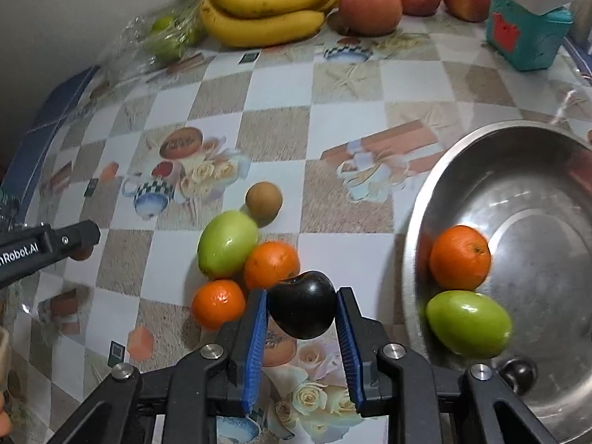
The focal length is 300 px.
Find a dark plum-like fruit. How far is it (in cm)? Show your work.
Pixel: (302, 305)
Endpoints: (273, 319), (336, 294)
Size in pixels = √((336 − 273)² + (319 − 294)²) = 68 px
Real size ≈ 2.8 cm
Distance from the camera = focal length × real size ÷ size in pixels = 300 × 2.8 ÷ 68 = 12.4 cm
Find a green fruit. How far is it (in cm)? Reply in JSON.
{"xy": [468, 324], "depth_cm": 13.3}
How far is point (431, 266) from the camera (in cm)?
16.4
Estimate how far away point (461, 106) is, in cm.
22.2
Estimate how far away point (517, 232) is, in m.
0.173
